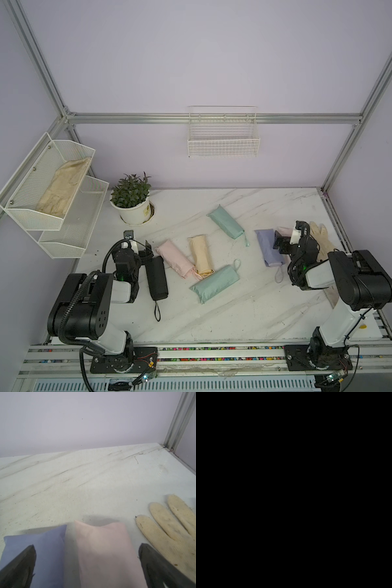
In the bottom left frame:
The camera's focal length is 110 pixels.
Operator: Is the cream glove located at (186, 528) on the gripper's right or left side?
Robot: right
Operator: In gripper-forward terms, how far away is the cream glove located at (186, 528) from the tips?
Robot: 6.1cm
